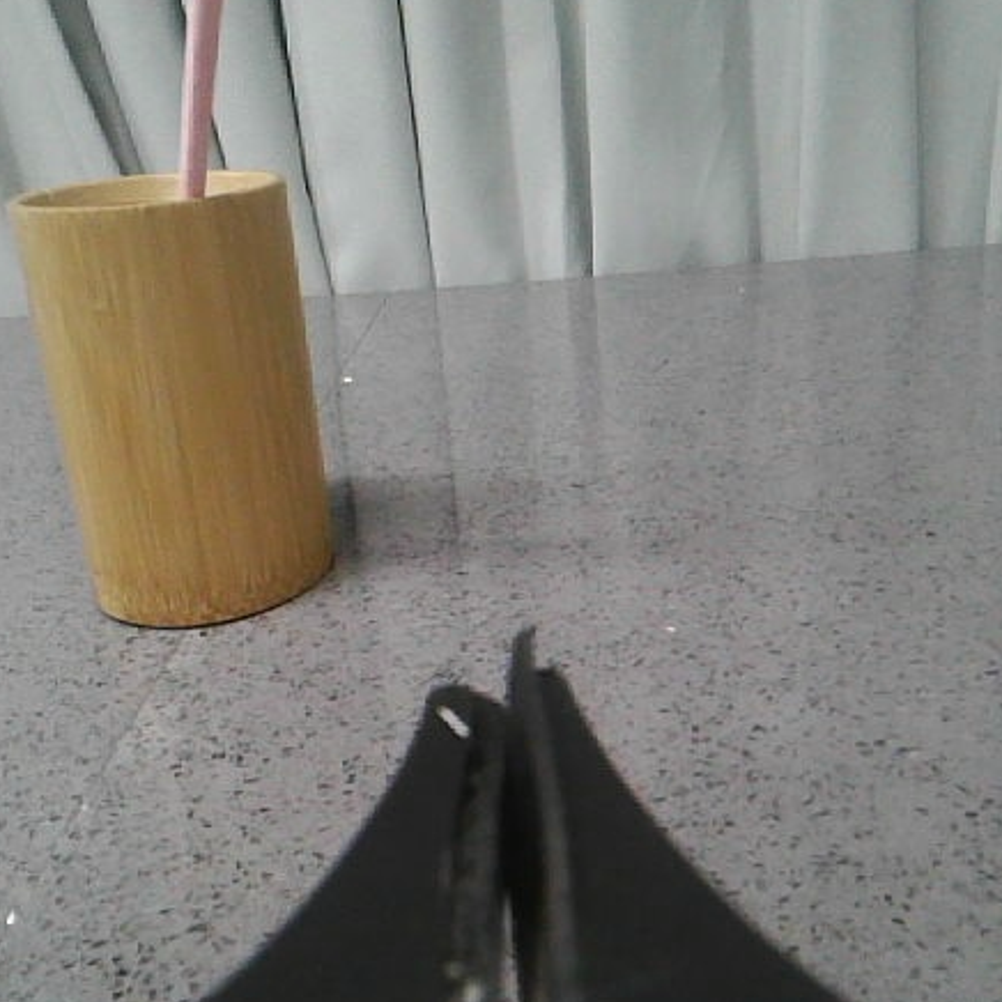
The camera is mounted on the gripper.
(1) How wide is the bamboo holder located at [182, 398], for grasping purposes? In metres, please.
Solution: ~0.077 m.
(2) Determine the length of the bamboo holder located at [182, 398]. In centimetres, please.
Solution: ~14.8 cm.
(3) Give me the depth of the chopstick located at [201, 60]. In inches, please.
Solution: ~11.5 in.
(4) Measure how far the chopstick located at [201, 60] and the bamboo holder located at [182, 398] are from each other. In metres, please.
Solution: ~0.093 m.
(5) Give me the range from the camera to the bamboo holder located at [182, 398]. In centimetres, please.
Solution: ~32.7 cm.
